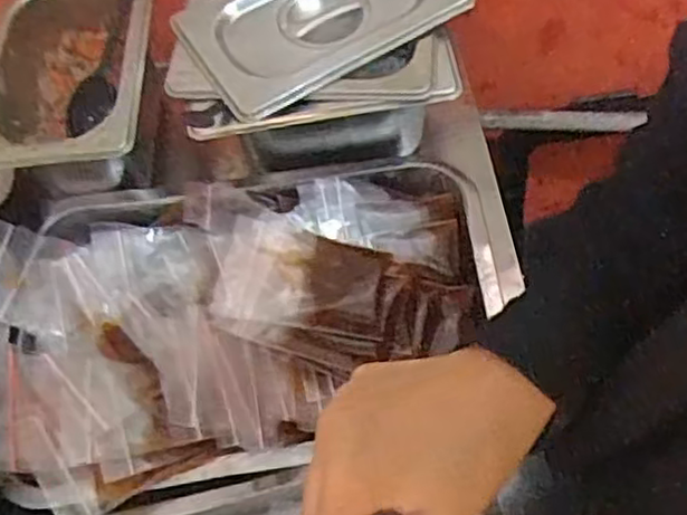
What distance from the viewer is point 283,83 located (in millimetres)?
497

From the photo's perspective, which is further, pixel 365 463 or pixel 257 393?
pixel 257 393

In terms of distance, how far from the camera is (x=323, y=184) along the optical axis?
1.702ft

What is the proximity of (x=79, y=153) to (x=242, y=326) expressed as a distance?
15.0 cm

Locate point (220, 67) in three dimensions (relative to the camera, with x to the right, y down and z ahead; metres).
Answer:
(-0.075, -0.118, 0.492)

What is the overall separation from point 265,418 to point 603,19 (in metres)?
0.493

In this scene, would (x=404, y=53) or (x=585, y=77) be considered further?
(x=585, y=77)

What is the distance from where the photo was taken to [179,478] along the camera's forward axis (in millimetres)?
451

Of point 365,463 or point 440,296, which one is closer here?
point 365,463

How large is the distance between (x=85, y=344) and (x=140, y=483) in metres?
0.091

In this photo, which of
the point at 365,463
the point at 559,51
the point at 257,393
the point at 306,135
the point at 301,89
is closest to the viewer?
the point at 365,463

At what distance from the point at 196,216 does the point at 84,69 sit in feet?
0.523

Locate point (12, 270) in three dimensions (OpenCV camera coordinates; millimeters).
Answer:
(-203, 7, 519)

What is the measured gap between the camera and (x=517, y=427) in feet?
0.973

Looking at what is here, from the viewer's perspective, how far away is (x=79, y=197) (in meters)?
0.553

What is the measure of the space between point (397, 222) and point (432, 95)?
3.36 inches

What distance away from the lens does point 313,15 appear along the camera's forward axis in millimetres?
528

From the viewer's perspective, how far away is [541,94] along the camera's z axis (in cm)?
76.3

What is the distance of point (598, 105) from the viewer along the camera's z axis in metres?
0.775

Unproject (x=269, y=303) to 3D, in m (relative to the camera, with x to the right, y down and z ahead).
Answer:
(-0.040, 0.025, 0.459)

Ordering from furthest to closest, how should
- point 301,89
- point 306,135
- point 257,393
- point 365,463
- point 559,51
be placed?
point 559,51, point 306,135, point 301,89, point 257,393, point 365,463

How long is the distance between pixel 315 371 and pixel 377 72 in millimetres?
193

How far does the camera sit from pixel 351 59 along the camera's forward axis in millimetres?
502
